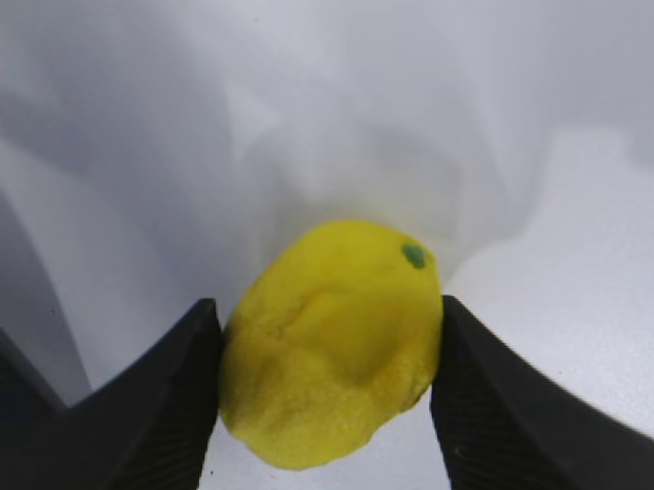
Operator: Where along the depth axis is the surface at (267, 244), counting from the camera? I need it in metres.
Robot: 0.143
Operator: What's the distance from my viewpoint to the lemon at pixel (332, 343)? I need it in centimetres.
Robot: 10.1
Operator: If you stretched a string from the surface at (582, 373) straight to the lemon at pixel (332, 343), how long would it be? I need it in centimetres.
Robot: 7.0
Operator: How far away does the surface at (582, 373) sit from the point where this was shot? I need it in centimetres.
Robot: 12.8
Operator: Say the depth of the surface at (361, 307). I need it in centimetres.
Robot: 10.4
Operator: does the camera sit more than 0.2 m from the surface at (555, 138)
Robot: No.
